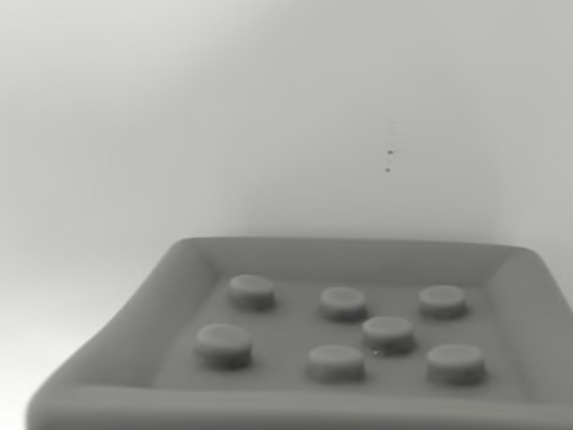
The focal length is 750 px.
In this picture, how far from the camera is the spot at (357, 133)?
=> 11.9 centimeters.
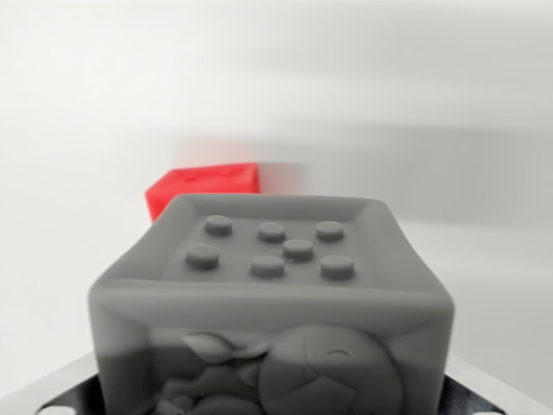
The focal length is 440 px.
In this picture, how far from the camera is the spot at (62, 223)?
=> 28.8 centimeters.
